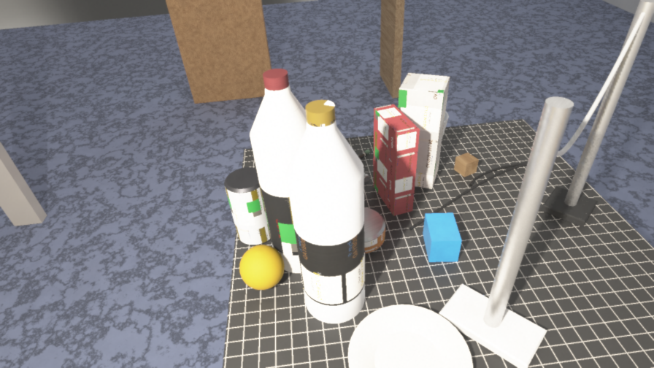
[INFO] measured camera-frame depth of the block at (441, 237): 627 mm
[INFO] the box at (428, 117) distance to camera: 708 mm
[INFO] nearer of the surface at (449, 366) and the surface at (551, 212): the surface at (449, 366)
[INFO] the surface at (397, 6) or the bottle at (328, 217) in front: the bottle at (328, 217)
